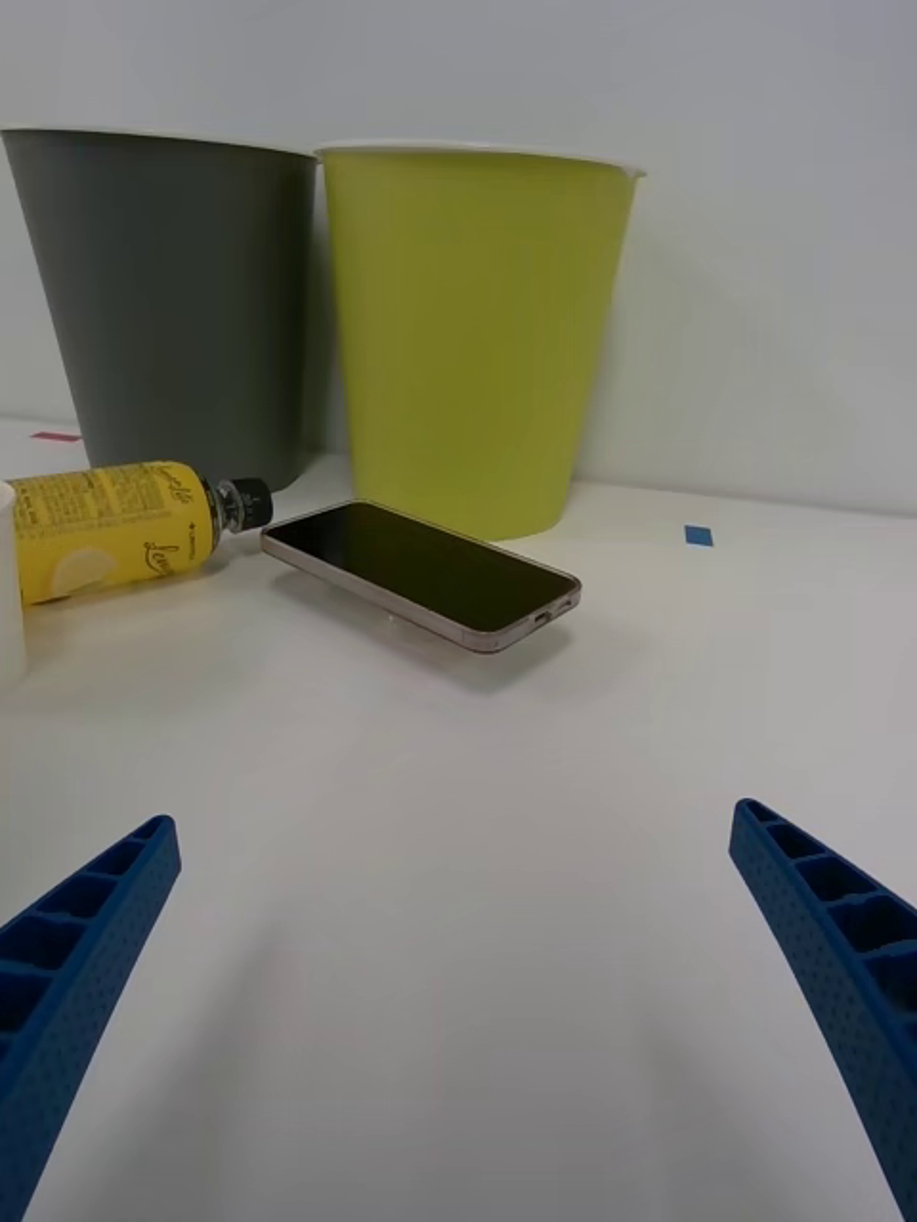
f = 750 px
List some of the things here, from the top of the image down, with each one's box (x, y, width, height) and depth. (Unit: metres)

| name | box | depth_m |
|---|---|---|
| dark gray bin | [2, 130, 313, 359] | 0.459 |
| yellow-green bin | [319, 145, 319, 393] | 0.430 |
| yellow bottle | [10, 462, 263, 143] | 0.383 |
| smartphone | [262, 500, 319, 153] | 0.347 |

